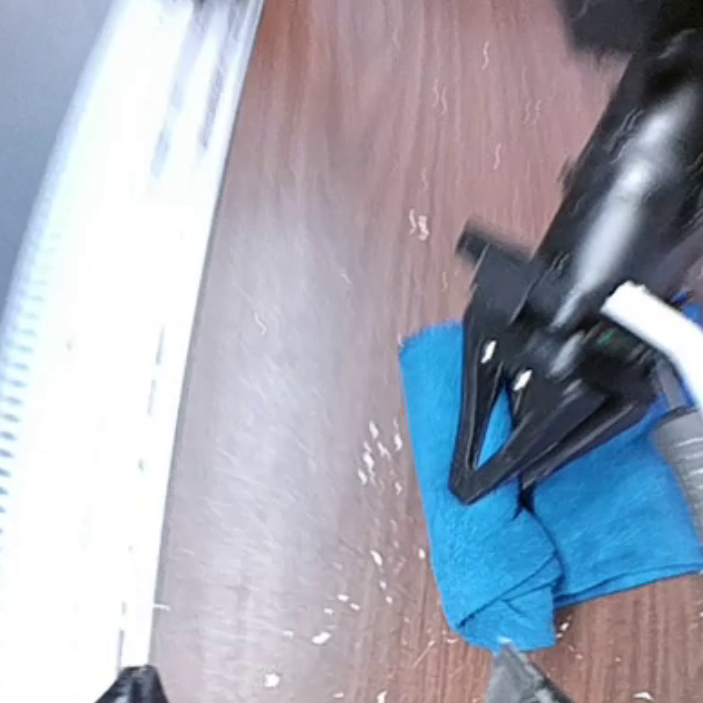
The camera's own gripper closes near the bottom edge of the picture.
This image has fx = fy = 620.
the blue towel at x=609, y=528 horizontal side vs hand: right
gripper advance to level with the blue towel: 0.138 metres
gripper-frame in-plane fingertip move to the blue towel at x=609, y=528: right by 0.129 metres and down by 0.078 metres
